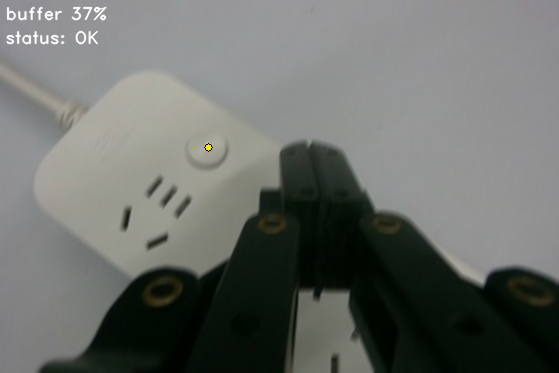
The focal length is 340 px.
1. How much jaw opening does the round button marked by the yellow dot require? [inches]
0.6 inches
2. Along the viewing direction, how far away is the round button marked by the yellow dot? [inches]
4.8 inches
